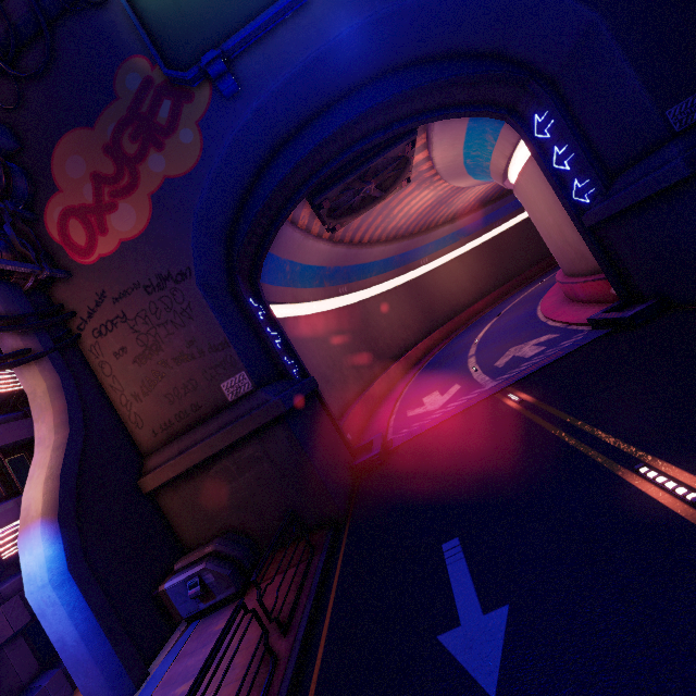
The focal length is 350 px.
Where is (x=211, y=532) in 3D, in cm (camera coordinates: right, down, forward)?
(-422, 570, 1076)

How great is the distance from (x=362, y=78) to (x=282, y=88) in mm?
3240

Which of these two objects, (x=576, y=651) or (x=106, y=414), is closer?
(x=576, y=651)

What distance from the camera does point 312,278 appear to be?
23828mm

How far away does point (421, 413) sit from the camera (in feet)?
53.7

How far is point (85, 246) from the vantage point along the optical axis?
11195mm

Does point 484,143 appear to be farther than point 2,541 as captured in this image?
Yes

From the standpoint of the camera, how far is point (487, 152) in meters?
18.3

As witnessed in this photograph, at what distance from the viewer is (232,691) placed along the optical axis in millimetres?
6043

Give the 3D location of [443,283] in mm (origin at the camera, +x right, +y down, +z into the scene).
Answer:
(11527, -7838, 42156)

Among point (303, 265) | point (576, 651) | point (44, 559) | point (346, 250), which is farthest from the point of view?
point (346, 250)

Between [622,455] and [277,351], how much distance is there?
10575 mm

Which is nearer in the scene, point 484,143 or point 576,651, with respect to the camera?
point 576,651

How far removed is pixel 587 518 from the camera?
554 cm

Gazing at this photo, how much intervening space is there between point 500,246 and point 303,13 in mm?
43560

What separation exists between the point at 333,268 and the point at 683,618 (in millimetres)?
24863

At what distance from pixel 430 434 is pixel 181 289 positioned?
999 cm

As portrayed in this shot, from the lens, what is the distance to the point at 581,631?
13.4 ft

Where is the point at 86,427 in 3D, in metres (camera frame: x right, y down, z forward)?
(-7.60, 2.32, 10.12)

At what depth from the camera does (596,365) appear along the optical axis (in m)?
10.6

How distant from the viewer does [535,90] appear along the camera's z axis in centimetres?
1193

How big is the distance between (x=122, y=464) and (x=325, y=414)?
22.7 ft

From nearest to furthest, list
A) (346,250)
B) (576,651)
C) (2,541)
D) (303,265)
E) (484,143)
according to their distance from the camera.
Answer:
(576,651), (2,541), (484,143), (303,265), (346,250)
